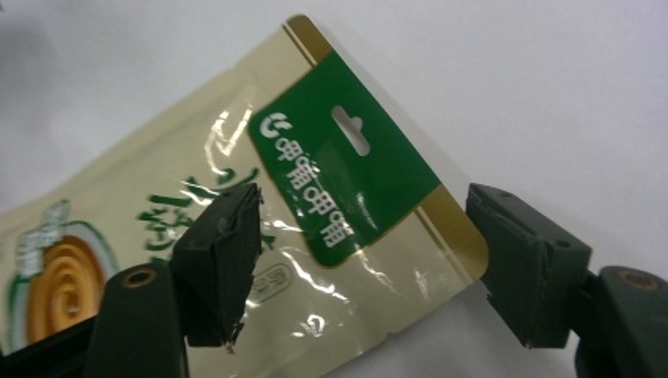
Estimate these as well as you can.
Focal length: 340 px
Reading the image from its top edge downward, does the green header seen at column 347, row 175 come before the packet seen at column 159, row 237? yes
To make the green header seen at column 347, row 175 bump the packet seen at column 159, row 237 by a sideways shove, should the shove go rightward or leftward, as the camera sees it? leftward
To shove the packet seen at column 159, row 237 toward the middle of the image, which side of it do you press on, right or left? left
